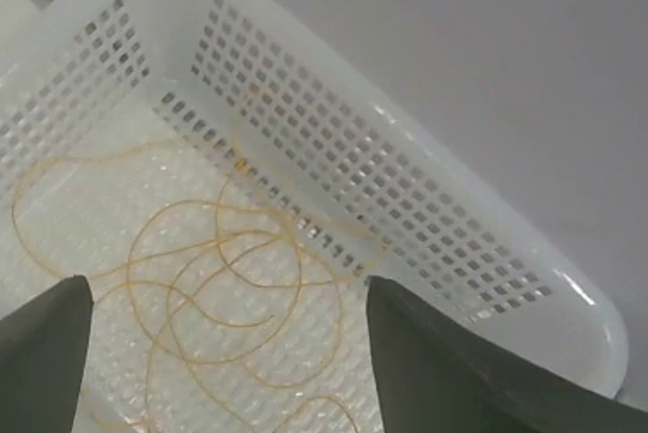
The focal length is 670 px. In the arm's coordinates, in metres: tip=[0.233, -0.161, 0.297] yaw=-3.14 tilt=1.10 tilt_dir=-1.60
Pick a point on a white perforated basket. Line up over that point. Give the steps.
White perforated basket: at (161, 48)
Going straight down, the gripper lands at: (201, 344)
Error right in the picture ~ -0.029 m
Error up in the picture ~ 0.183 m
Picture right, in the arm's axes = (cos(yaw), sin(yaw)) = (cos(-3.14), sin(-3.14)) = (-1.000, -0.002)
Picture up, in the arm's axes = (-sin(yaw), cos(yaw)) = (0.002, -1.000)
Move = error right * picture right + error up * picture up = -0.029 * (-1.000, -0.002) + 0.183 * (0.002, -1.000) = (0.029, -0.183) m
Goal = tip + move = (0.233, -0.161) + (0.029, -0.183) = (0.262, -0.344) m
Length of the move = sqrt(0.029**2 + (-0.183)**2) = 0.185 m
Lined up before moving (within 0.02 m)? 0.185 >= 0.02, so no
